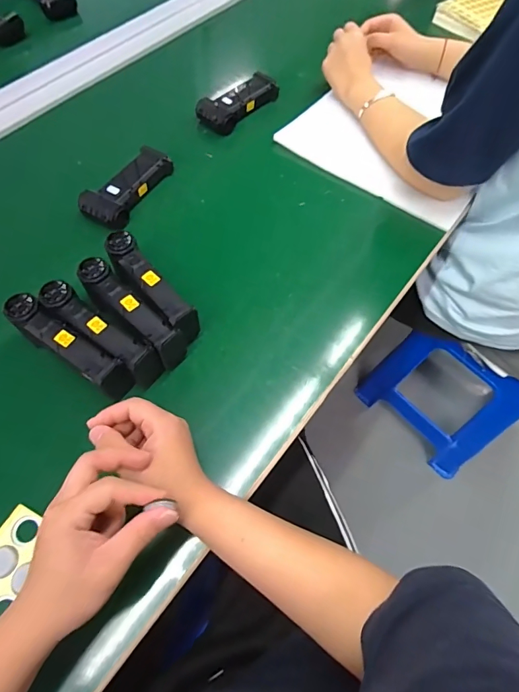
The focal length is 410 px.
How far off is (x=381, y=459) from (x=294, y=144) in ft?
2.866

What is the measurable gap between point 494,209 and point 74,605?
0.698 meters

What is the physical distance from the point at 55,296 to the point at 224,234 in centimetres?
24.5

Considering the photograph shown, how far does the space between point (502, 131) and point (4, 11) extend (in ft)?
3.175

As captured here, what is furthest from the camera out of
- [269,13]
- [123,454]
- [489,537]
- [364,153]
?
[269,13]

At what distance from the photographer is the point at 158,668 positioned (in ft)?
1.619

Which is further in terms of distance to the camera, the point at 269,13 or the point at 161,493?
the point at 269,13

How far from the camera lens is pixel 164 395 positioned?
1.609 ft

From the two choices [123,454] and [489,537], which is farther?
[489,537]

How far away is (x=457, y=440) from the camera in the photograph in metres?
1.038

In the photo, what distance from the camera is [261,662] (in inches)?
16.90

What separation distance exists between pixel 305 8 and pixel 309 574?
104.88 inches

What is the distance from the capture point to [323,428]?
1.210 meters

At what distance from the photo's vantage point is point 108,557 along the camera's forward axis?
1.048 ft

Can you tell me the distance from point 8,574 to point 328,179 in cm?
65.1

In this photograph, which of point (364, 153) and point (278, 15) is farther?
point (278, 15)

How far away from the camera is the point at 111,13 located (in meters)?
1.210

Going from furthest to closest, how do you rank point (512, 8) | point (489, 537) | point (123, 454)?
point (489, 537), point (512, 8), point (123, 454)

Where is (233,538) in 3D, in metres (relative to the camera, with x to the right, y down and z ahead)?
(-0.024, 0.174, 0.375)

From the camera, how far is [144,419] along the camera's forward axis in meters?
0.403

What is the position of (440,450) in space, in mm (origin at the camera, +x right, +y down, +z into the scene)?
(476, 276, 1092)

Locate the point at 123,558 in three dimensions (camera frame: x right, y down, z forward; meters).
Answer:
(-0.107, 0.167, 0.325)

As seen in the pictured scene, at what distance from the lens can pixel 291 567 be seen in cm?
36.3
